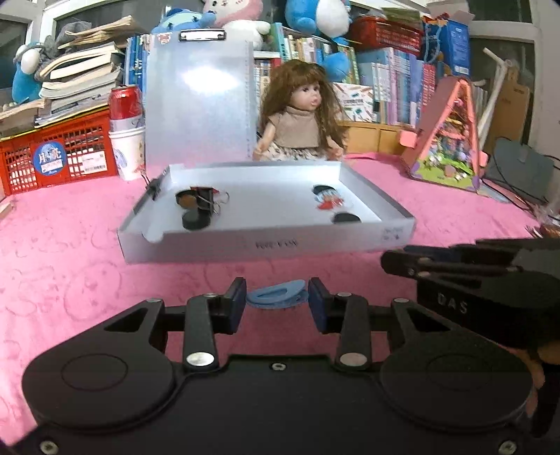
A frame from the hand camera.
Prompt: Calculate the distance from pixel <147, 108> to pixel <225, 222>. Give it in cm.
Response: about 33.1 cm

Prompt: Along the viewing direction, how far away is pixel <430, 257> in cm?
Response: about 18.5 cm

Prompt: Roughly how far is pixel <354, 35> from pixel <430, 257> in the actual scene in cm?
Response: about 73.8 cm

